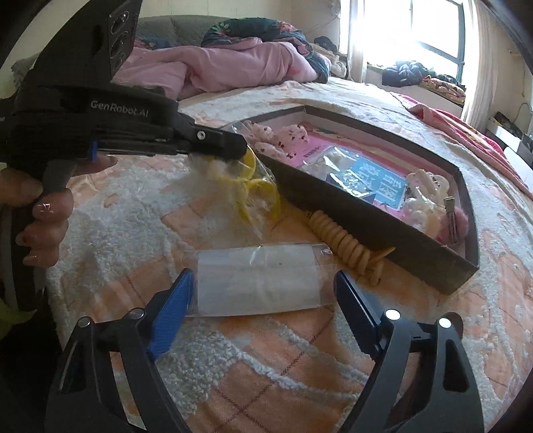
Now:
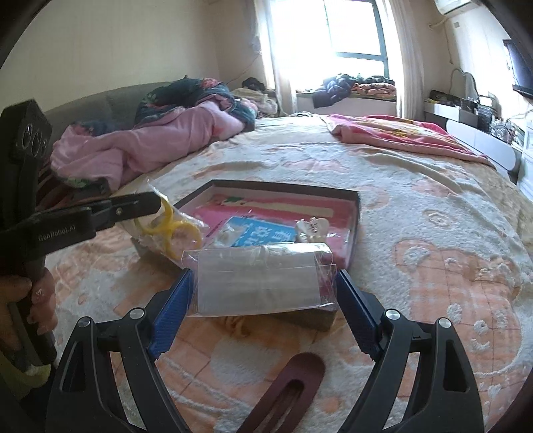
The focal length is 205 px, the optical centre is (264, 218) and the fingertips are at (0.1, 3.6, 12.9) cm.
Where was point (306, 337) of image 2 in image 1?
[432, 298]
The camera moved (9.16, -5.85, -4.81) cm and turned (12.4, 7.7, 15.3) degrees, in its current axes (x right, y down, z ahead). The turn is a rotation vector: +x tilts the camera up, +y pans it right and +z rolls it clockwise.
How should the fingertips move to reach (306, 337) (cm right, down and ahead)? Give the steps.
Match in image 1: (432, 298)
Lens distortion: too large to triangulate
Estimated depth ≈ 16.2 cm
Right of the camera ≈ 3.8 cm
Down from the camera ≈ 10.8 cm
Offset = (right, down, depth) - fingertips = (3.8, 10.8, 16.2) - (0.1, 3.6, 12.9) = (3.7, 7.2, 3.3) cm
Between the fingers? no
